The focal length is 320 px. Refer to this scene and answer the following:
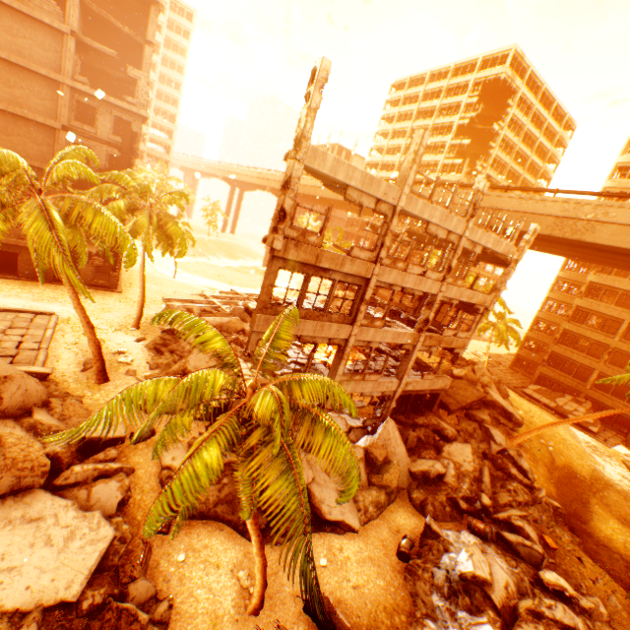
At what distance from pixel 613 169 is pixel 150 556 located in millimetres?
58325

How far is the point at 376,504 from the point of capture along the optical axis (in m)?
13.9

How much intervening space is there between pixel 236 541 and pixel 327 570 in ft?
10.8

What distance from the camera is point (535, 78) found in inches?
1903

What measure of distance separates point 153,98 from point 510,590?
7748cm

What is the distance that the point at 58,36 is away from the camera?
72.2 feet

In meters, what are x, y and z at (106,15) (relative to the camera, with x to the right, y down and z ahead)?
(-16.45, -23.68, 24.89)

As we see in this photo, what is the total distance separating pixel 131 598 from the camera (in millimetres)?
8797

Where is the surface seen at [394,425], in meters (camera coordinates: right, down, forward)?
(4.44, 6.20, 17.64)

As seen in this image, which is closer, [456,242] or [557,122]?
[456,242]

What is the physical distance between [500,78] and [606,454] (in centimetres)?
4951

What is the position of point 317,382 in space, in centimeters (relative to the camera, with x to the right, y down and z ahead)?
(5, 150, 701)

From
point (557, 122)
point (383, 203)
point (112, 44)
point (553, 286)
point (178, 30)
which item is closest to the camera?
point (383, 203)

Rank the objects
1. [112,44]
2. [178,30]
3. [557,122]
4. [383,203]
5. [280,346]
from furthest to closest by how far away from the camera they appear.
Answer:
[178,30] → [557,122] → [112,44] → [383,203] → [280,346]

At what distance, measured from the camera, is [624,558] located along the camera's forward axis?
18891mm

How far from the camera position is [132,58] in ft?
103

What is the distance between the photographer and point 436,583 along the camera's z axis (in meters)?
11.3

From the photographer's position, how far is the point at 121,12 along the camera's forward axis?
29891 mm

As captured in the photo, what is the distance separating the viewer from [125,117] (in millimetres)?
25266

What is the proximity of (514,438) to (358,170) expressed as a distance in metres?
21.4

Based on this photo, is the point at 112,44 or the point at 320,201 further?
the point at 320,201

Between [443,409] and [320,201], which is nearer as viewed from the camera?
[443,409]

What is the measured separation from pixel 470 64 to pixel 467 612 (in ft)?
216
